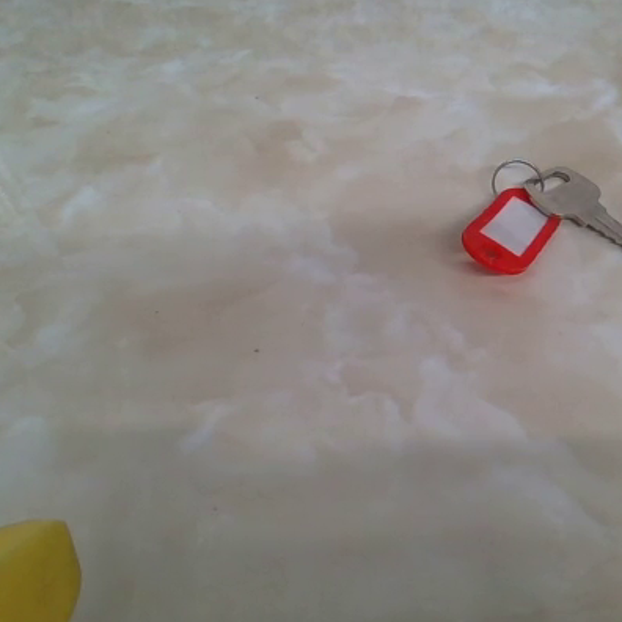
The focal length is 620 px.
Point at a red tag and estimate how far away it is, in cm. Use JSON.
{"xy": [504, 239], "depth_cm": 19.2}
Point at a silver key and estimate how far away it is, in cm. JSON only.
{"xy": [574, 200], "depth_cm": 20.7}
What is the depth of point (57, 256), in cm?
20.1
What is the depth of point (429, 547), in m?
0.144
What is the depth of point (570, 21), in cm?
27.6
